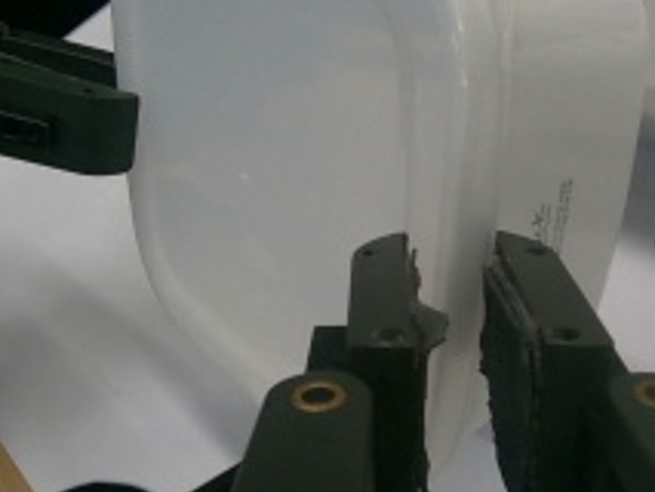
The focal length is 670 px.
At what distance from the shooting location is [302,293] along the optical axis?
0.17 meters

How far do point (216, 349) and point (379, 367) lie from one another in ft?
0.42

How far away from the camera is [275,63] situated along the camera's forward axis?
0.15m

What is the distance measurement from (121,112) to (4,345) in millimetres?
175

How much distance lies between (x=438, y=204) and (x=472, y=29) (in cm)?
2.7

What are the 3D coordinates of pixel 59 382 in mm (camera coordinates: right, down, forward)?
(-108, 56, 284)

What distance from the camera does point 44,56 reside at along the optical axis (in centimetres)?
19.7

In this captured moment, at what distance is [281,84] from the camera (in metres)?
0.15

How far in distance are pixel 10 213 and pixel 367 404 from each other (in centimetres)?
35.2

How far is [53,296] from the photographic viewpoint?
319mm

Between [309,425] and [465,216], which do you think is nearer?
[309,425]

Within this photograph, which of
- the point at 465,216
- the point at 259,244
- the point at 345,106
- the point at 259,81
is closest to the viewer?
the point at 465,216

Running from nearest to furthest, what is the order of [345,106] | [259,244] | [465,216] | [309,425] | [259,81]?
[309,425] → [465,216] → [345,106] → [259,81] → [259,244]

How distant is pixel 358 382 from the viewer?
7.2 cm

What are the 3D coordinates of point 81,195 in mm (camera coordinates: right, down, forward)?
(-127, -26, 361)

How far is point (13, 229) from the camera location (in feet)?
1.19

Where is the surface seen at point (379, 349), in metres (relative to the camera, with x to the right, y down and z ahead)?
(0.006, 0.012, 0.076)

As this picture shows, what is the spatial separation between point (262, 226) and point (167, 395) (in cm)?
11.3

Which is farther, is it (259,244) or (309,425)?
(259,244)

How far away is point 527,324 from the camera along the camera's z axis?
7.9 cm

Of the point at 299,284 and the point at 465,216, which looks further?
the point at 299,284

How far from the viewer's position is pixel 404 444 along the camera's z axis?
7.6 cm

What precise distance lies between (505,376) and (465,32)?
0.05m
